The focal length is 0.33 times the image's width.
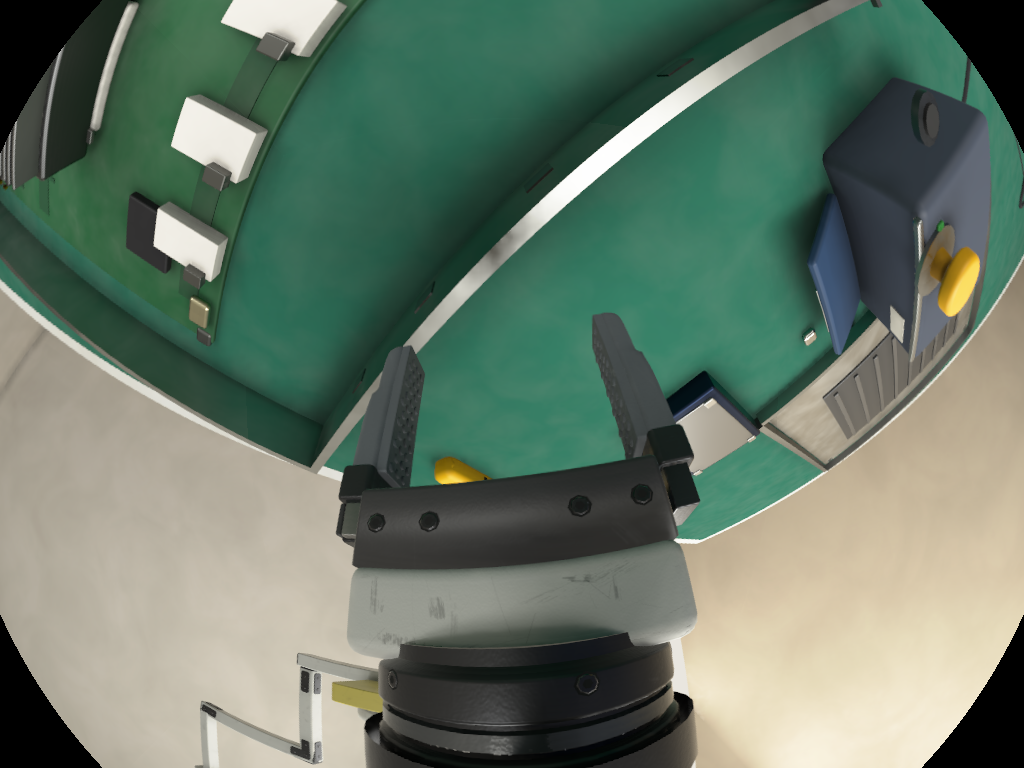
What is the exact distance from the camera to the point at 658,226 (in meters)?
0.17

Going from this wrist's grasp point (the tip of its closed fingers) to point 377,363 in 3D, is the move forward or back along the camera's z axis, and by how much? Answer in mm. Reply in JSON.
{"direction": "forward", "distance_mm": 64}

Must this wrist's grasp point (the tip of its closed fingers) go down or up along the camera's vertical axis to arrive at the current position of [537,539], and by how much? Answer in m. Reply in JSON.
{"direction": "down", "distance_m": 0.045}

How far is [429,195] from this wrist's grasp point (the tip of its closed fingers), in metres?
0.09

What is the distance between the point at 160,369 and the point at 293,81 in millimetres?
246

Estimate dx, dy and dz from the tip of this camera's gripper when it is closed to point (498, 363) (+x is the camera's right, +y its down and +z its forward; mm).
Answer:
(-6, 1, 108)

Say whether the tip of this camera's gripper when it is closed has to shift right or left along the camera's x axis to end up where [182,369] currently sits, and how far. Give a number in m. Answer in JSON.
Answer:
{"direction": "left", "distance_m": 0.277}

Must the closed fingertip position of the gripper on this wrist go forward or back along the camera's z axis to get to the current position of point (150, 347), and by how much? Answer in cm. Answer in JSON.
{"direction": "forward", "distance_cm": 4.0}

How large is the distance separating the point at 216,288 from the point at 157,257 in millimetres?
56

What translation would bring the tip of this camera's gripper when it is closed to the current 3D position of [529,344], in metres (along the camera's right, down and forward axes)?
(0.015, -0.011, 0.096)

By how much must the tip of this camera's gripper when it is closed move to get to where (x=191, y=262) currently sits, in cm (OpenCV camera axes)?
(-19.5, -6.0, 0.3)

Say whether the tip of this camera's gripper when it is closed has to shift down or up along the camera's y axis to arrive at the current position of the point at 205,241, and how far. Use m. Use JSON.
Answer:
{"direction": "up", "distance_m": 0.068}

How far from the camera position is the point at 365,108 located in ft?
0.36

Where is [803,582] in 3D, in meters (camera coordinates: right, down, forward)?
(1.024, 0.698, 0.724)

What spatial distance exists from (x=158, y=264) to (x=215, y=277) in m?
0.05

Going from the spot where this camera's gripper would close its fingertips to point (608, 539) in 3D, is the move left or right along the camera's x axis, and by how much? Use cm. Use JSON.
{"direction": "right", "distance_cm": 2.2}

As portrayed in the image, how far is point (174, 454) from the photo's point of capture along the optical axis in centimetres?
96.0

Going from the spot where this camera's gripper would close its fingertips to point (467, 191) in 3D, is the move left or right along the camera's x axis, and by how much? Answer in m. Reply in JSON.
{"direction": "left", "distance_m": 0.019}

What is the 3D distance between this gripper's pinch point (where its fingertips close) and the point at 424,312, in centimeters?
5.3

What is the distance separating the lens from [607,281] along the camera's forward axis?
19.2 cm
